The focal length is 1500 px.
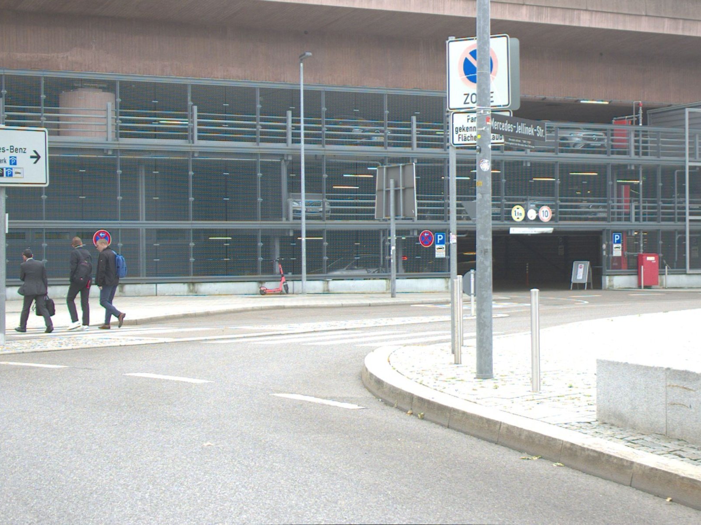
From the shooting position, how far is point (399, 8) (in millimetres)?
54989

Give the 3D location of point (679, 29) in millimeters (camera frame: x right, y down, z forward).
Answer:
(13412, -9445, 61006)

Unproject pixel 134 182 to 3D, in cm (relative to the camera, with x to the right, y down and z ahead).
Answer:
(-706, -260, 4907)

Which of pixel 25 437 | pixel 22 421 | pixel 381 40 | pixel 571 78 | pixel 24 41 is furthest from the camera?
pixel 571 78

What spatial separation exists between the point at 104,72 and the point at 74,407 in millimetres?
41337

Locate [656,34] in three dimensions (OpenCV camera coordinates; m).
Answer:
(12.67, -9.37, 61.84)

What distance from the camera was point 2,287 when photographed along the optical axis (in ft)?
159

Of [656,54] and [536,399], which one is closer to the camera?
[536,399]

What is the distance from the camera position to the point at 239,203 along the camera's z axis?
56324 mm

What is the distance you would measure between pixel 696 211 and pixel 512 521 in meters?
53.1

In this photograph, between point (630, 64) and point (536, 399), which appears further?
point (630, 64)

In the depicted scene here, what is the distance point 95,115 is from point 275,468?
39523 mm

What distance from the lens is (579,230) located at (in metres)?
58.9

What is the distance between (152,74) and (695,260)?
24.6 m

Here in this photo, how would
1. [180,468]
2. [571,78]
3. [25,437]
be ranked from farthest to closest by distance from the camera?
[571,78], [25,437], [180,468]

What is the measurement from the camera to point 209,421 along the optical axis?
42.3 ft

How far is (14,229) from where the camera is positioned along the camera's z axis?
168ft

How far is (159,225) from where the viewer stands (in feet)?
162

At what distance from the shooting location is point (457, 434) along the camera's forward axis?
12.2 meters

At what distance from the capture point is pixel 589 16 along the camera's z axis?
59.0 meters

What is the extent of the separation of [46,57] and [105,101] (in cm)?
261

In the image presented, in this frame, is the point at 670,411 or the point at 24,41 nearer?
the point at 670,411

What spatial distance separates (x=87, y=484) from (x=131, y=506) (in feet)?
3.02
